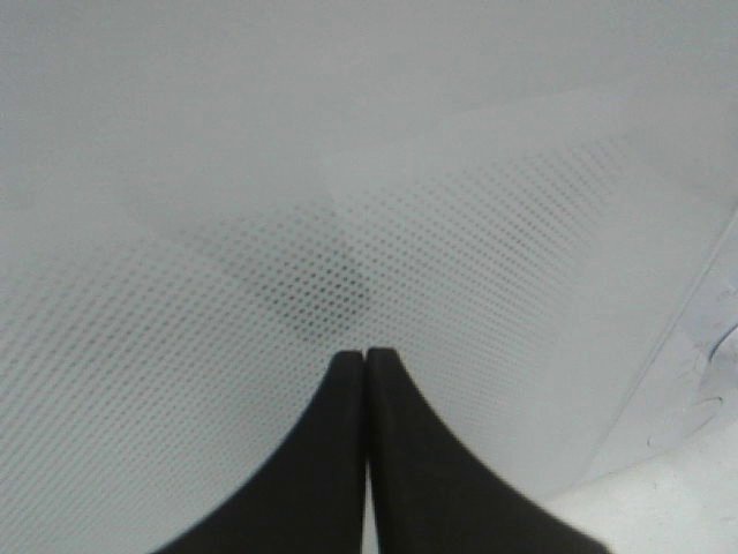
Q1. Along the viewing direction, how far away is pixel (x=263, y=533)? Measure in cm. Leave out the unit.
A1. 6.1

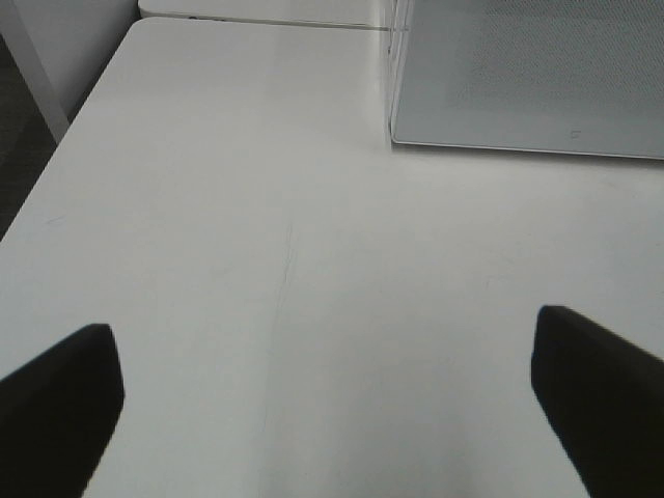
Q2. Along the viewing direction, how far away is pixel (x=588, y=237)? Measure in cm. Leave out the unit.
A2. 47.3

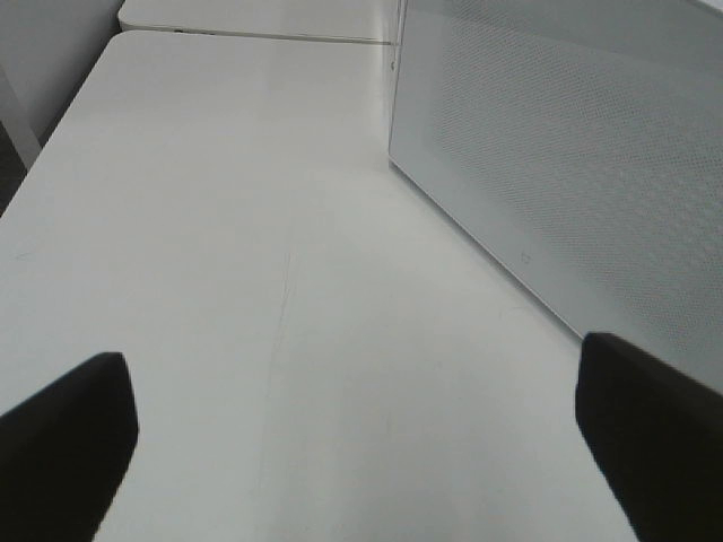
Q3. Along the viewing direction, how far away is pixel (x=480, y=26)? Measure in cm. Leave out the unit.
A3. 39.5

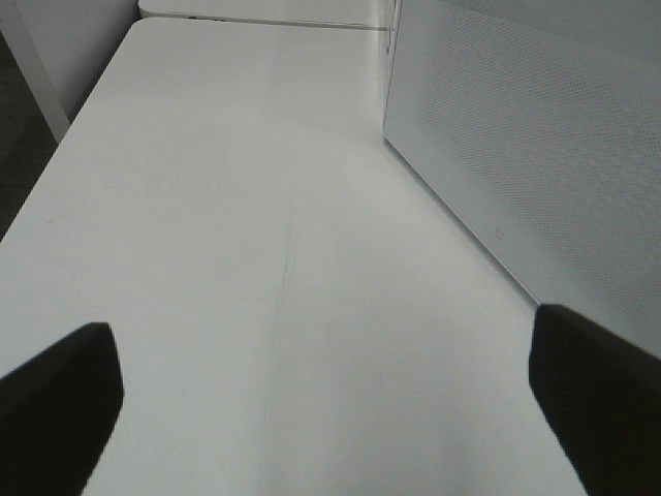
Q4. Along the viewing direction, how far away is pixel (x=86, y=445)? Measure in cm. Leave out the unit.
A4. 10.5

